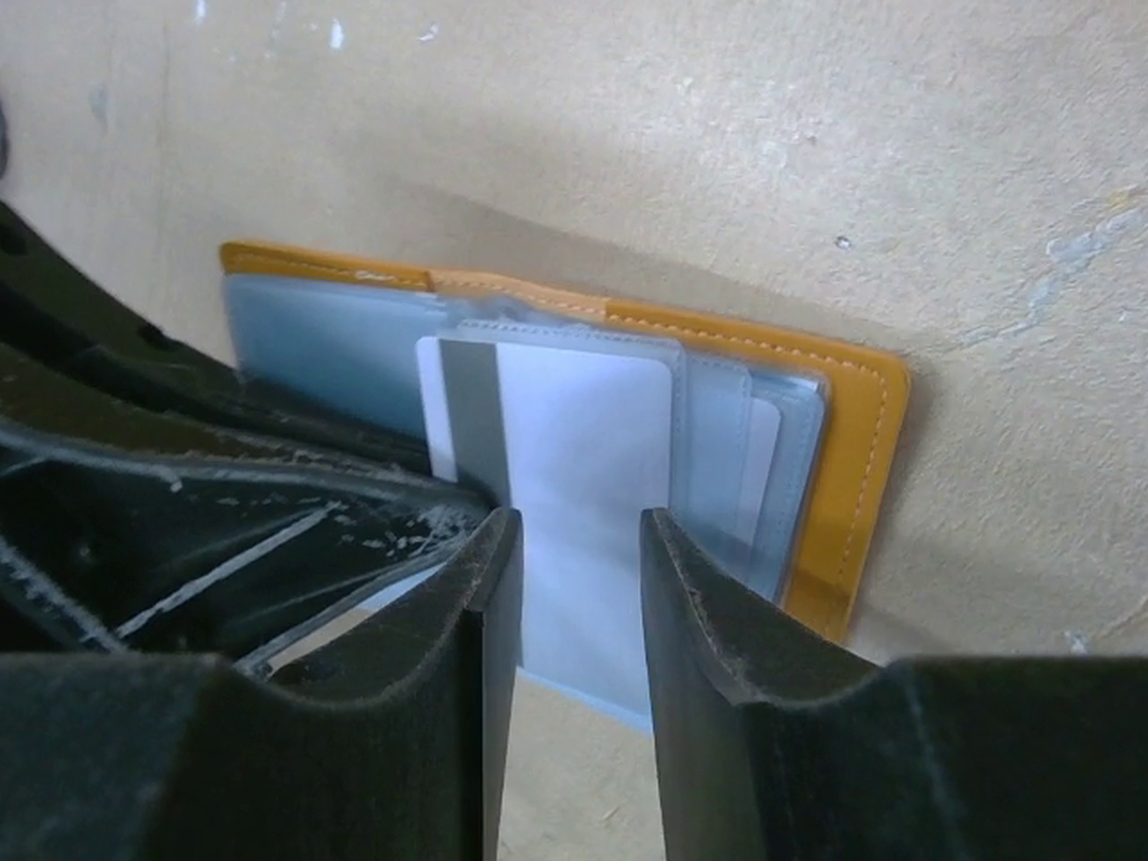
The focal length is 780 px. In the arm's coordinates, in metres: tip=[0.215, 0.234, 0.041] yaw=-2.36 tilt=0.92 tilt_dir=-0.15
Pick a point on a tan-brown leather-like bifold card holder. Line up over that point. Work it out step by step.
Tan-brown leather-like bifold card holder: at (861, 372)
Spot straight below the gripper: (622, 506)
Offset right in the image ≈ 0.044 m
Offset up in the image ≈ 0.030 m
Image right, in the arm's axes = (cos(yaw), sin(yaw)) = (cos(-2.36), sin(-2.36)) = (-0.710, -0.704)
Image up, in the arm's axes = (-sin(yaw), cos(yaw)) = (0.704, -0.710)
Move = offset right * image right + offset up * image up = 0.044 * (-0.710, -0.704) + 0.030 * (0.704, -0.710) = (-0.010, -0.052) m
New position = tip + move = (0.215, 0.234) + (-0.010, -0.052) = (0.205, 0.182) m
Distance to move = sqrt((-0.010)^2 + (-0.052)^2) = 0.053 m
Lined up to begin with (within 0.02 m)? 0.053 >= 0.02, so no
